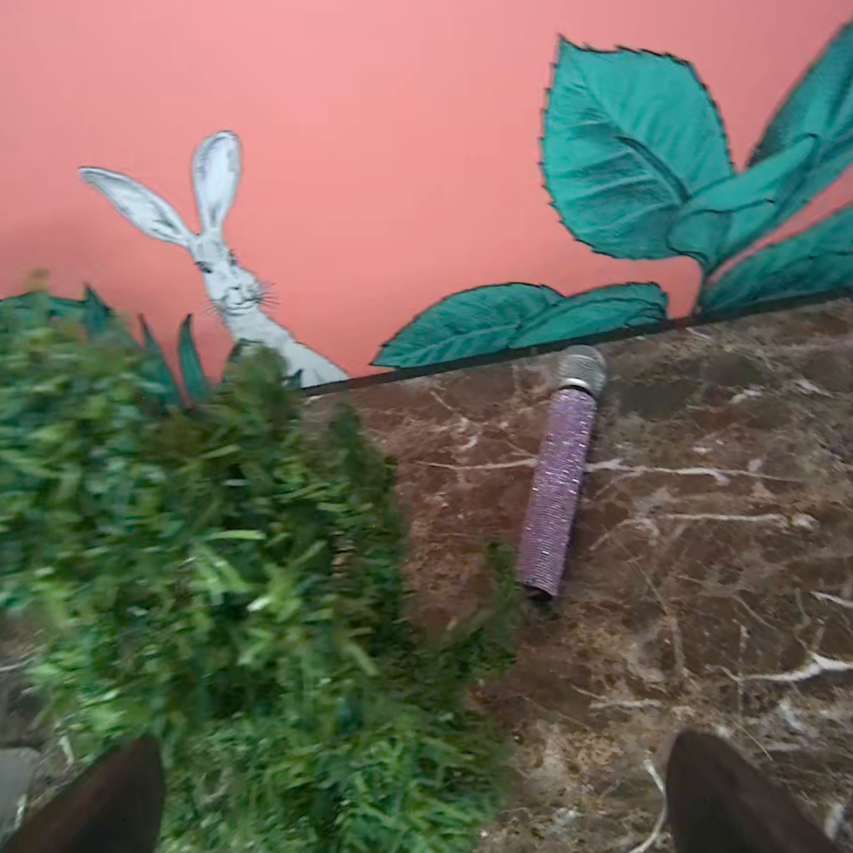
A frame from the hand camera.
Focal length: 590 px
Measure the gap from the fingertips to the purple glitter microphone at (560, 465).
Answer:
Approximately 431 millimeters.
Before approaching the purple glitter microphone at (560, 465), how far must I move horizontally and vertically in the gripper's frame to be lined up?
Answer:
131 millimeters to the right / 156 millimeters down.
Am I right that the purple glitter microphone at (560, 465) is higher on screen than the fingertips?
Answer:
Yes.
